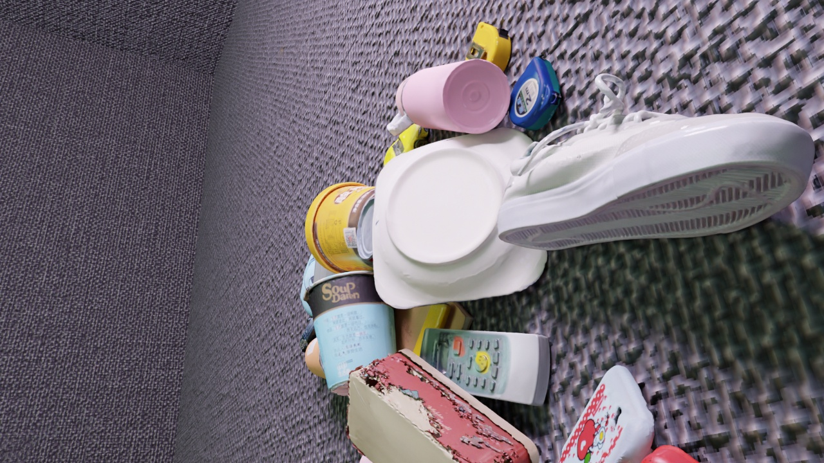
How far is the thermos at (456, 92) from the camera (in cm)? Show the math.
Opposite edges: (395, 98), (510, 95)
Real size parallel to the image plane: about 11.9 cm
Size in pixels = sqrt((510 - 395)^2 + (98 - 95)^2) = 115 px
Focal length: about 590 px
Depth = focal length * real size / size in pixels = 590 * 11.9 / 115 = 61.1 cm
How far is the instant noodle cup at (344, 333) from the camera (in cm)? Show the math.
Opposite edges: (319, 279), (347, 394)
Real size parallel to the image plane: about 13.6 cm
Size in pixels = sqrt((347 - 319)^2 + (394 - 279)^2) = 118 px
Depth = focal length * real size / size in pixels = 590 * 13.6 / 118 = 68.0 cm
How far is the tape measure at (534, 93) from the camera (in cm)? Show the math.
Opposite edges: (549, 61), (517, 126)
Real size parallel to the image plane: about 6.3 cm
Size in pixels = sqrt((549 - 517)^2 + (126 - 61)^2) = 72 px
Depth = focal length * real size / size in pixels = 590 * 6.3 / 72 = 51.6 cm
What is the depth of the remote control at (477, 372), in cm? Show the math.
Opposite edges: (420, 353), (549, 372)
Real size parallel to the image plane: about 11.3 cm
Size in pixels = sqrt((549 - 420)^2 + (372 - 353)^2) = 130 px
Depth = focal length * real size / size in pixels = 590 * 11.3 / 130 = 51.3 cm
